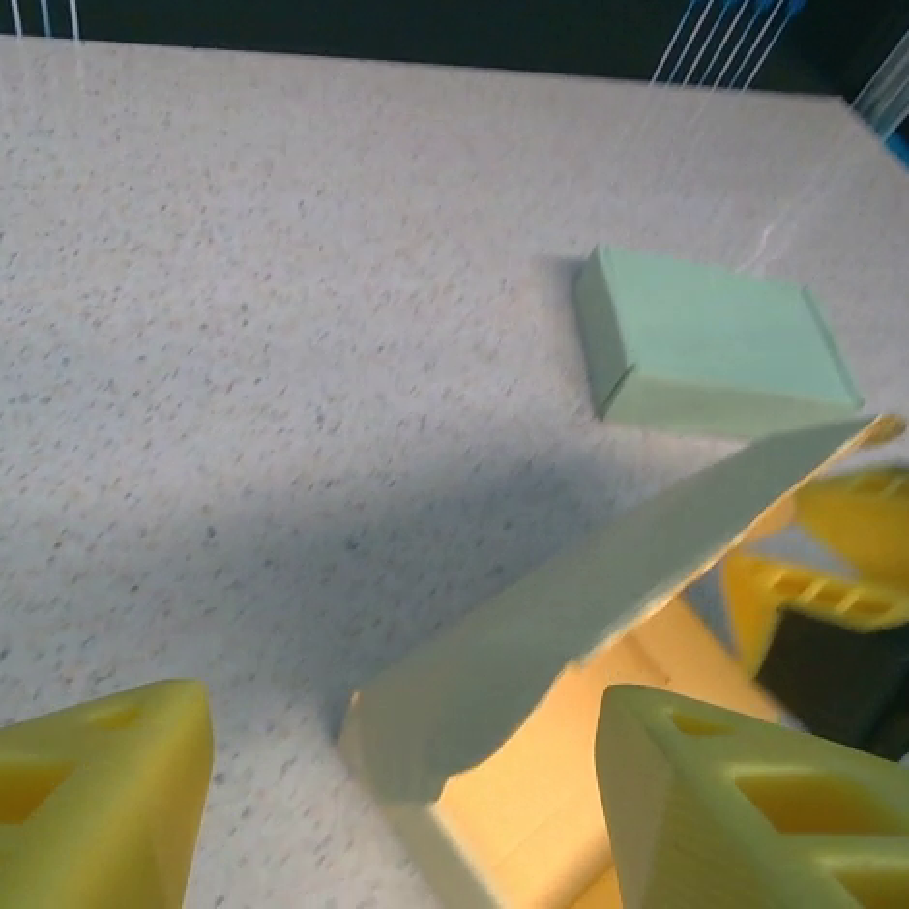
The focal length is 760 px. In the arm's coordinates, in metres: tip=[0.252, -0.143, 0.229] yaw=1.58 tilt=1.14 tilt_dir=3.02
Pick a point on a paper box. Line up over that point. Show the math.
Paper box: at (608, 581)
Where the gripper would land: (246, 904)
Error right in the picture ~ 0.074 m
Error up in the picture ~ 0.063 m
Picture right, in the arm's axes = (cos(yaw), sin(yaw)) = (cos(1.58), sin(1.58)) = (-0.009, 1.000)
Picture up, in the arm's axes = (-sin(yaw), cos(yaw)) = (-1.000, -0.009)
Move = error right * picture right + error up * picture up = 0.074 * (-0.009, 1.000) + 0.063 * (-1.000, -0.009) = (-0.064, 0.073) m
New position = tip + move = (0.252, -0.143) + (-0.064, 0.073) = (0.188, -0.070) m
Length of the move = sqrt((-0.064)**2 + 0.073**2) = 0.097 m
Lined up already (within 0.02 m)? 0.097 >= 0.02, so no
